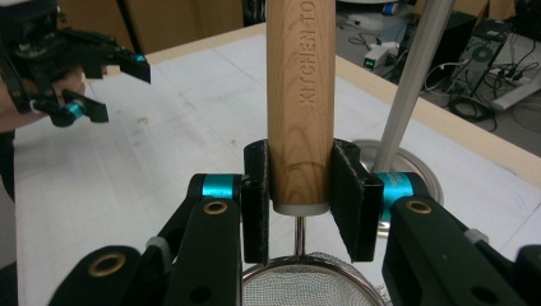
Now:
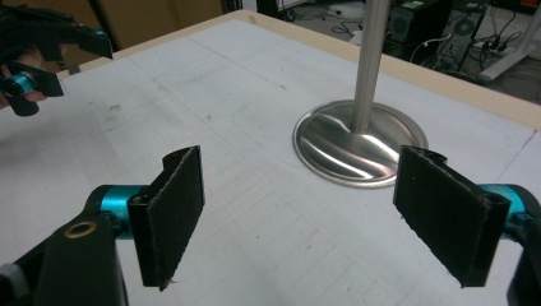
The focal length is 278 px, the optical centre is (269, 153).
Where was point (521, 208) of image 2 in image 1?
on the gripper
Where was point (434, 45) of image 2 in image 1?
[450, 68]
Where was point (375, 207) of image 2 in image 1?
hidden
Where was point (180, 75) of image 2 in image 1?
[206, 92]
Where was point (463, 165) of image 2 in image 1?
[477, 223]
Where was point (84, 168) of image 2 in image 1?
[113, 183]
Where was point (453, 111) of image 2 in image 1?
[469, 163]
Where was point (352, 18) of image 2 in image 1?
[370, 30]
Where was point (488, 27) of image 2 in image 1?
[506, 54]
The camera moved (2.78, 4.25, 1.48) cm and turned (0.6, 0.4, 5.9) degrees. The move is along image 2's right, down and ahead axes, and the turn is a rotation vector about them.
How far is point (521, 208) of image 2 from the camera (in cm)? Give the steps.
In image 1: it moves with the camera, so can't triangulate
Depth ≈ 7.0 cm
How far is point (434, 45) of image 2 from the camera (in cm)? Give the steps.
In image 1: (450, 68)
Lens distortion: small
Without the rotation = (450, 68) rotated by (-0.6, -0.4, -5.9) degrees = (437, 54)
Shift in y = 54 − 45 = 9 px, too small to triangulate
Depth ≈ 152.1 cm
